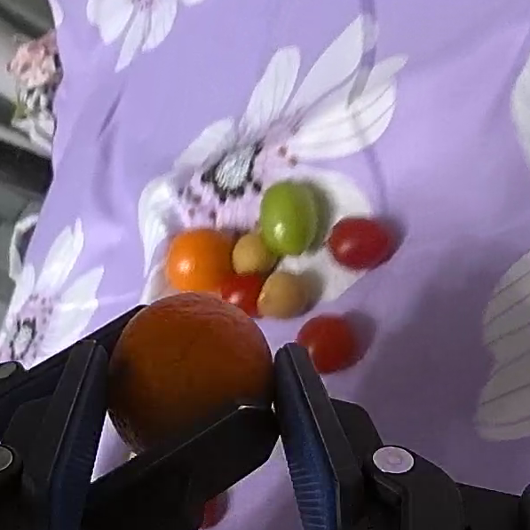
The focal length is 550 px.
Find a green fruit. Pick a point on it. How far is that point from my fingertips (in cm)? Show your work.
Where the fingertips would meet: at (195, 367), depth ~ 12.9 cm
Green fruit: at (289, 218), depth ~ 29.3 cm
Forward = object depth - fingertip depth = 29.3 - 12.9 = 16.4 cm
Right of the fingertips ~ 5.2 cm
Down from the fingertips ~ -3.5 cm
Total distance = sqrt(forward**2 + right**2 + down**2) = sqrt(16.4**2 + 5.2**2 + (-3.5)**2) = 17.6 cm
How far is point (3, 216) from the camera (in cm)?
223.4
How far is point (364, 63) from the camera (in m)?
0.32
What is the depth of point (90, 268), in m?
0.49
